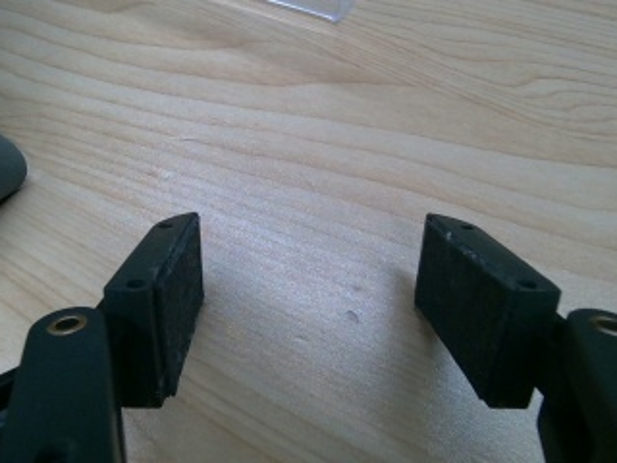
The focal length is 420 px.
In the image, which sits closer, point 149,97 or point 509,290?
point 509,290

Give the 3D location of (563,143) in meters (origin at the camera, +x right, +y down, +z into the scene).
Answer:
(0.085, -0.029, 0.145)

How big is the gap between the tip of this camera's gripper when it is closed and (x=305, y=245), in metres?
0.007

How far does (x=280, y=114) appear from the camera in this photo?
14.2 centimetres

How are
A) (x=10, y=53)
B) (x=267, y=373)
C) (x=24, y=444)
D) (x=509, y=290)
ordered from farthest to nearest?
(x=10, y=53) → (x=267, y=373) → (x=509, y=290) → (x=24, y=444)

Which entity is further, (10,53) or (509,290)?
(10,53)

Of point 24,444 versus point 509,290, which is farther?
point 509,290

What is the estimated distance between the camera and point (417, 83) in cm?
15.4

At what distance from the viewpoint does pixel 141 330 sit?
0.210 ft

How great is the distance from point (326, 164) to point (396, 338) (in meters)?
0.057

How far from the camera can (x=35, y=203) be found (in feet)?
0.389

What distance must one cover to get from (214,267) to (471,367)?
68 mm

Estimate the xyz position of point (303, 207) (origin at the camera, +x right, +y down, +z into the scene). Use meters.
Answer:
(-0.002, -0.007, 0.126)

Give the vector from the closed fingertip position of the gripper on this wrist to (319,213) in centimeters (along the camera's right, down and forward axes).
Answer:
(0.3, -1.2, 1.2)

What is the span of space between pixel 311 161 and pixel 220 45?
6.3cm

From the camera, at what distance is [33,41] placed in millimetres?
151

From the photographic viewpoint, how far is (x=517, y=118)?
0.150 metres

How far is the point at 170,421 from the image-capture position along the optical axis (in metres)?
0.095

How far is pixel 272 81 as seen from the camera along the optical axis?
149 millimetres

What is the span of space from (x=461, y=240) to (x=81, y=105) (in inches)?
5.05

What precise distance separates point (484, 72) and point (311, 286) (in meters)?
0.108

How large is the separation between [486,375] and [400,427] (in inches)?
1.29

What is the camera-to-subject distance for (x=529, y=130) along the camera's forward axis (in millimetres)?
147

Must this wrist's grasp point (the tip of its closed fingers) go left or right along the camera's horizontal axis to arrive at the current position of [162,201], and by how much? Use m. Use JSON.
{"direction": "left", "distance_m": 0.044}

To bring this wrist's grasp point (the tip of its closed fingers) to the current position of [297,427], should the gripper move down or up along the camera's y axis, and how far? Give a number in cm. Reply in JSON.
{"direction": "down", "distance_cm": 3.9}

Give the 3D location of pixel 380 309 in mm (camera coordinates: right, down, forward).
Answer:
(19, 21, 112)

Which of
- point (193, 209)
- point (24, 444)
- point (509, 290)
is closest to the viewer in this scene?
point (24, 444)
